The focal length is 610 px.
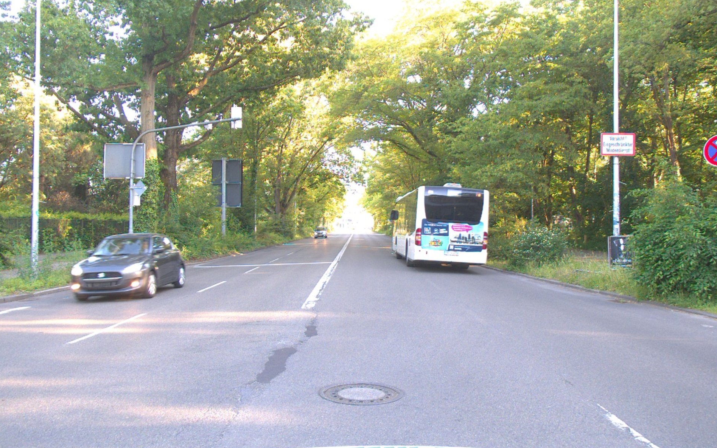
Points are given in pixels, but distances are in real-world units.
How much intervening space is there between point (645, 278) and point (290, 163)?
53.8 m

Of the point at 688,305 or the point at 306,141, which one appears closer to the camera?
the point at 688,305

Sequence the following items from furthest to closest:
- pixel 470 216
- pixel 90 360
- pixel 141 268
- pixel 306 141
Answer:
1. pixel 306 141
2. pixel 470 216
3. pixel 141 268
4. pixel 90 360

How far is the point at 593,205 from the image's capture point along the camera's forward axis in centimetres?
3884

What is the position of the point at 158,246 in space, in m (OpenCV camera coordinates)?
(-5.26, 0.57, 16.13)

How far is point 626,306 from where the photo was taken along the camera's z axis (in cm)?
1258

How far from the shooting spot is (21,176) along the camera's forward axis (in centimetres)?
4059

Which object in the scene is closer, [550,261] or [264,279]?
[264,279]

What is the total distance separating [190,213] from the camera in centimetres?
3211

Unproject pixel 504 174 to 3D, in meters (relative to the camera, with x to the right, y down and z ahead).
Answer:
(6.24, -2.02, 25.96)

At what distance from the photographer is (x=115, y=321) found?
10616 millimetres

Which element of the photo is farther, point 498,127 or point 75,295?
point 498,127

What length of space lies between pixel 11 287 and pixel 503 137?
20.5 m

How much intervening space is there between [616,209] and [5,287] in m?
32.7

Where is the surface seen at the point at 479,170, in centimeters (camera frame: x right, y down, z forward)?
(519, -220, 2619)

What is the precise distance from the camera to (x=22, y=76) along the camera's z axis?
21203mm

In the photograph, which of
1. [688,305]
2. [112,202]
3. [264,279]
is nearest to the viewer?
[688,305]

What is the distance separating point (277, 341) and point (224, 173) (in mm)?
33041

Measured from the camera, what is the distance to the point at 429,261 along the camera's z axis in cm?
2086

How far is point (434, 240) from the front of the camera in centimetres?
2045

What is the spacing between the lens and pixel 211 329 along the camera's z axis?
9360mm

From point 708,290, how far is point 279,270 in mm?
13974

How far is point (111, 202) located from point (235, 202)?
14563 mm
